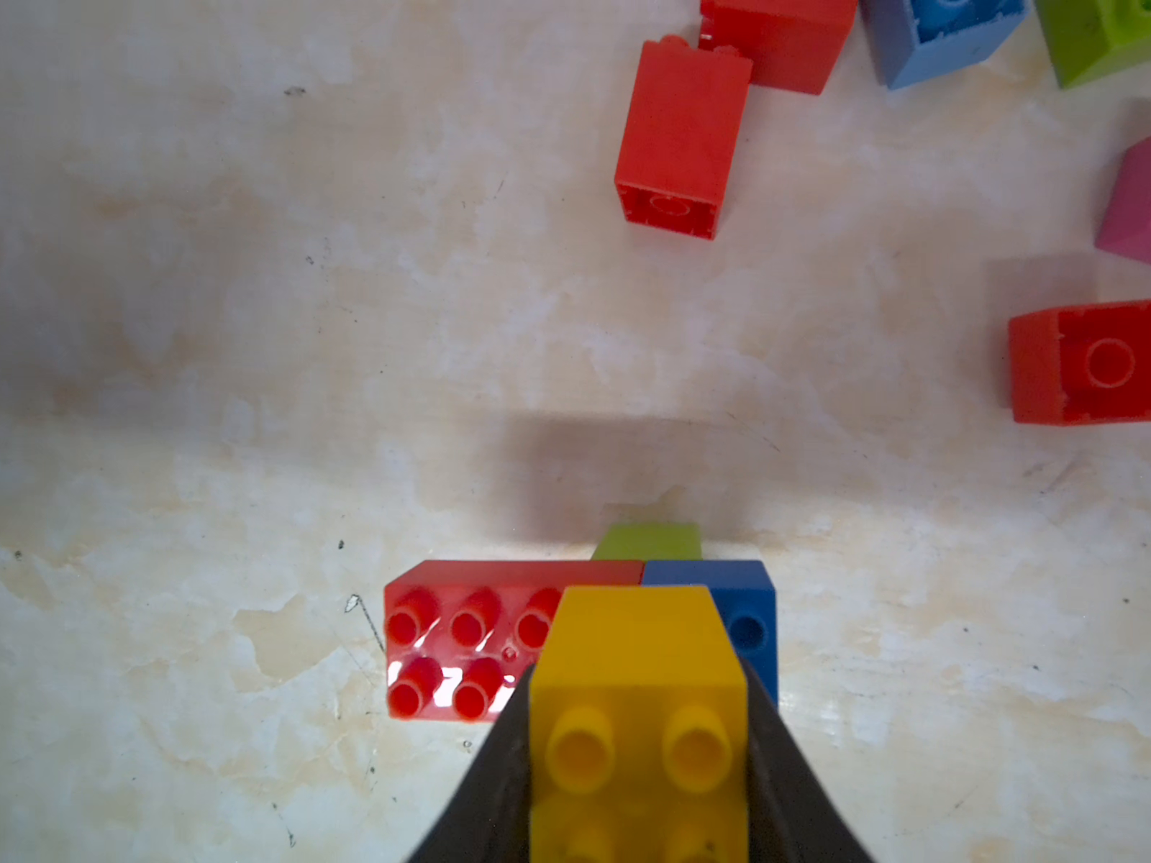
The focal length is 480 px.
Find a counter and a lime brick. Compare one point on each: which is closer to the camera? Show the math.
Counter: pixel (190, 375), depth ≈ 18.7 cm
Lime brick: pixel (650, 541), depth ≈ 15.8 cm
Depths: 15.8 < 18.7
Closer: lime brick
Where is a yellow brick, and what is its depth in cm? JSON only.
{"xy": [639, 746], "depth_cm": 7.0}
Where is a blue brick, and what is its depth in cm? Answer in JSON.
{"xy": [747, 621], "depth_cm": 11.2}
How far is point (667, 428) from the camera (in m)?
0.171
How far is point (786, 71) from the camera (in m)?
0.155
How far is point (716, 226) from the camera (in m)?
0.154
